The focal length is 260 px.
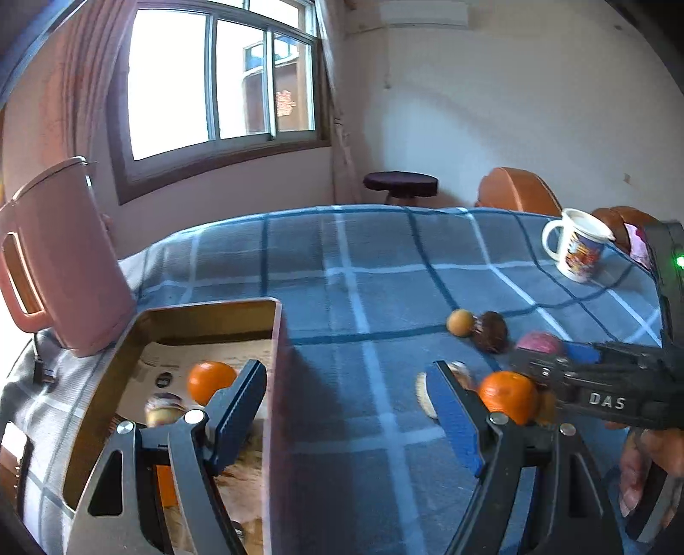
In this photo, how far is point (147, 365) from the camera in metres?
0.192

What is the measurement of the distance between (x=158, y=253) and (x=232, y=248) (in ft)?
0.439

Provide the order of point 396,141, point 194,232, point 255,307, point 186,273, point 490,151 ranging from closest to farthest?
point 255,307 < point 186,273 < point 194,232 < point 490,151 < point 396,141

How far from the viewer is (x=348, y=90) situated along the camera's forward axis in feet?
6.501

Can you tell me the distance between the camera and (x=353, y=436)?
6.23 inches

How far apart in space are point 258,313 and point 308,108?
7.609ft

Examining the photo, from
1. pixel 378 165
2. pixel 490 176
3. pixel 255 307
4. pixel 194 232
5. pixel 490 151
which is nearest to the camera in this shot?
pixel 255 307

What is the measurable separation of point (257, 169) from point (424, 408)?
1611 mm

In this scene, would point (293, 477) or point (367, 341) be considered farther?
point (367, 341)

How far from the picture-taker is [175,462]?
0.049m

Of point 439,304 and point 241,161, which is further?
point 241,161

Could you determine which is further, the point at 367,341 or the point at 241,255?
the point at 241,255

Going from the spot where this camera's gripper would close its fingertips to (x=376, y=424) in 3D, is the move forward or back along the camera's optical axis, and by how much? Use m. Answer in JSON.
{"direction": "forward", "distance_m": 0.034}

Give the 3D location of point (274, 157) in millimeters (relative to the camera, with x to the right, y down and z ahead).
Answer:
(-459, -900, 1523)

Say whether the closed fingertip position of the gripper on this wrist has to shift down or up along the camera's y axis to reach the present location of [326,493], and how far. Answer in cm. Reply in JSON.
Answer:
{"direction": "down", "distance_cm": 8.5}

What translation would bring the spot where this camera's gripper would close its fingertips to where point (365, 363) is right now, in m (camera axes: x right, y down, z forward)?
(0.018, 0.022, 0.083)

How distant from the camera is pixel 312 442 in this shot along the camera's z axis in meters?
0.155

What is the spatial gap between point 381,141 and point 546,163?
5.352ft

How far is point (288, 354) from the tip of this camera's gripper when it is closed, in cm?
8.6

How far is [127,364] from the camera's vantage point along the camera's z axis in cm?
16.6

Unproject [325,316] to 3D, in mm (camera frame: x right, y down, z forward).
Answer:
(-20, 22, 268)

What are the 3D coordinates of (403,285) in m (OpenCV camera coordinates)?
(0.068, -0.010, 0.300)

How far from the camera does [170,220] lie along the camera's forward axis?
957mm

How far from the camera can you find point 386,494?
0.122 metres

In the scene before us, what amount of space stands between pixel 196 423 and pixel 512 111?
273.1cm

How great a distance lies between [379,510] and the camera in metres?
0.113

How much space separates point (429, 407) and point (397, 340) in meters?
0.078
